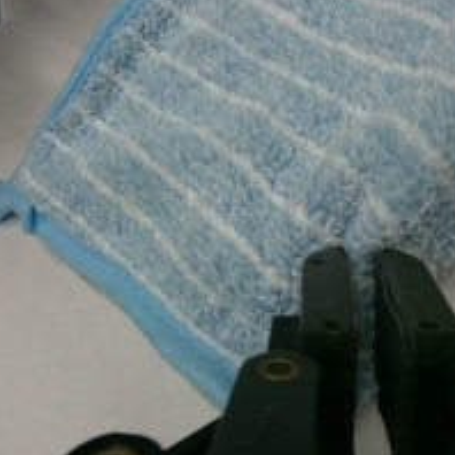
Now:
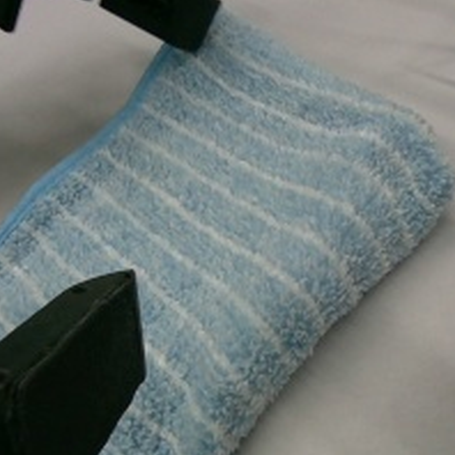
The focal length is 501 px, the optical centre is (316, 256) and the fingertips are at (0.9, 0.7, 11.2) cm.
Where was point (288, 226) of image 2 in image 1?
out of view
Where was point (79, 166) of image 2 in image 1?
out of view
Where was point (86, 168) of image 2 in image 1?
out of view
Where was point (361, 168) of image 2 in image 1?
out of view
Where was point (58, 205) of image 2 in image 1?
[140, 40]
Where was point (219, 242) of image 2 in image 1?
[360, 60]
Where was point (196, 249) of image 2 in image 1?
[328, 72]
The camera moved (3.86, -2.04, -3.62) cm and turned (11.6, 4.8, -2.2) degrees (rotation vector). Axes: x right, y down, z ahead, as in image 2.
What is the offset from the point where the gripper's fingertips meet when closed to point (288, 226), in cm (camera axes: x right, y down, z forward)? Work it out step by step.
Match in image 1: out of view, so can't triangulate
Depth ≈ 16.8 cm
Right of the camera = (x - centre x) · depth / focal length = (288 - 316) · 16.8 / 501 = -0.9 cm
Down from the camera = (y - centre y) · depth / focal length = (226 - 256) · 16.8 / 501 = -1.0 cm
Offset = (right, down, depth) - fingertips = (-0.9, -1.0, 16.8) - (0.9, 0.7, 11.2) = (-1.8, -1.7, 5.6) cm
Is that point where the fingertips would close? no
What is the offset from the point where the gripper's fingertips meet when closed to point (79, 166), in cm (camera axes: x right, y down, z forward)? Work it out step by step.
Match in image 1: out of view, so can't triangulate
Depth ≈ 20.8 cm
Right of the camera = (x - centre x) · depth / focal length = (79 - 316) · 20.8 / 501 = -9.8 cm
Down from the camera = (y - centre y) · depth / focal length = (166 - 256) · 20.8 / 501 = -3.7 cm
Offset = (right, down, depth) - fingertips = (-9.8, -3.7, 20.8) - (0.9, 0.7, 11.2) = (-10.7, -4.4, 9.6) cm
Is that point where the fingertips would close? no
